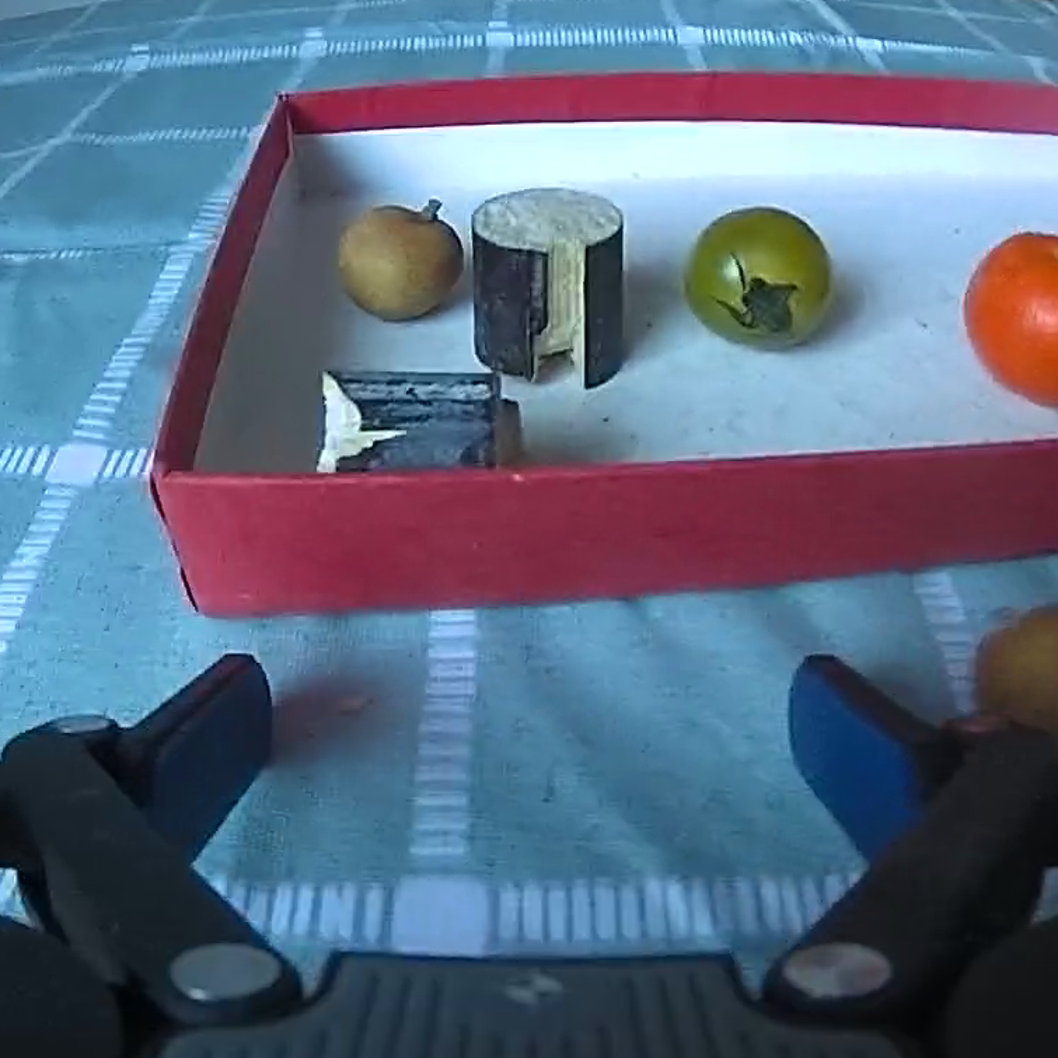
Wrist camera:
Q1. If you traced a finger across the picture starting from its left side, would it hit the brown fruit seen at (395, 254) after the green tomato seen at (754, 279)?
A1. No.

Q2. Would taping a card over the right half of the image leave the green tomato seen at (754, 279) mostly uncovered?
A2. No.

